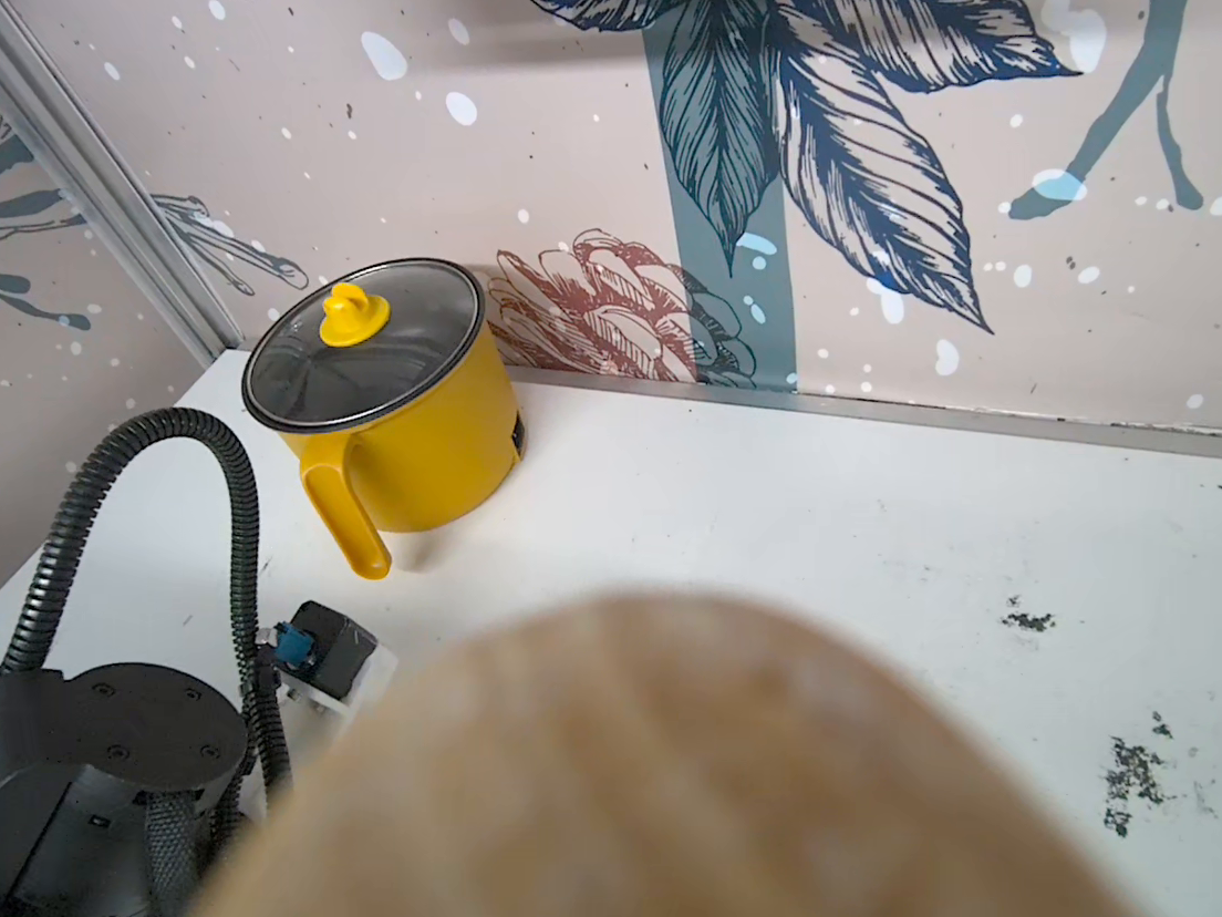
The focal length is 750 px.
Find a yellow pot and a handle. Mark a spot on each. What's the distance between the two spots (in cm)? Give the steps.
Yellow pot: at (372, 375), depth ≈ 48.6 cm
Handle: at (328, 486), depth ≈ 46.4 cm
Offset across the image ≈ 7.0 cm
Depth offset = 48.6 − 46.4 = 2.2 cm
Total distance = √(offset across the image² + depth offset²) = √(7.0² + 2.2²) = 7.3 cm
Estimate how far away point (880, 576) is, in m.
0.474
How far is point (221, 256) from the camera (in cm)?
74.0
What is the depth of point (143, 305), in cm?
75.6
